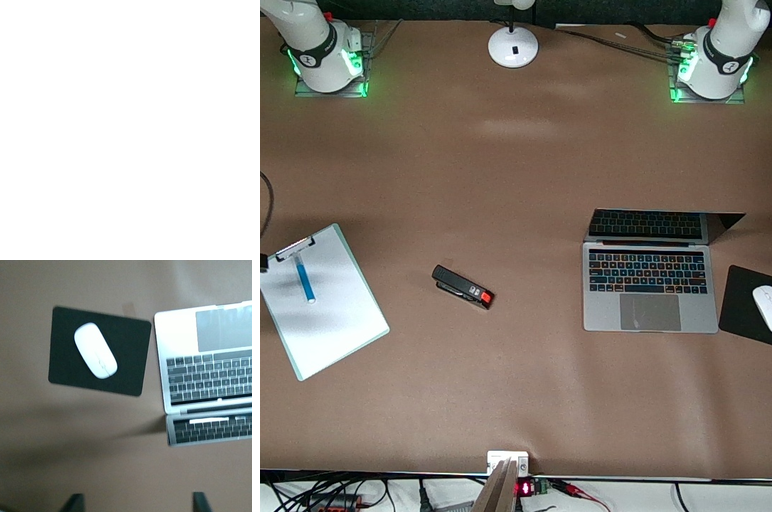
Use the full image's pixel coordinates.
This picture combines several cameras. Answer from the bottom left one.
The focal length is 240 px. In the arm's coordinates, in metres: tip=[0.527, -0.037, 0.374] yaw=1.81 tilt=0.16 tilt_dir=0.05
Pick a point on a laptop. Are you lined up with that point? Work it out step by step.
Laptop: at (231, 353)
Spot straight below the gripper: (154, 398)
Error right in the image: about 0.163 m
Error up in the image: about 0.094 m
Image right, in the arm's axes = (cos(yaw), sin(yaw)) = (cos(1.81), sin(1.81)) = (-0.237, 0.972)
Image up, in the arm's axes = (-sin(yaw), cos(yaw)) = (-0.972, -0.237)
Move = error right * image right + error up * image up = 0.163 * (-0.237, 0.972) + 0.094 * (-0.972, -0.237) = (-0.130, 0.136) m
Goal = tip + move = (0.527, -0.037) + (-0.130, 0.136) = (0.397, 0.099) m
Distance to move = sqrt((-0.130)^2 + 0.136^2) = 0.188 m
Lined up (within 0.02 m)? 0.188 >= 0.02, so no
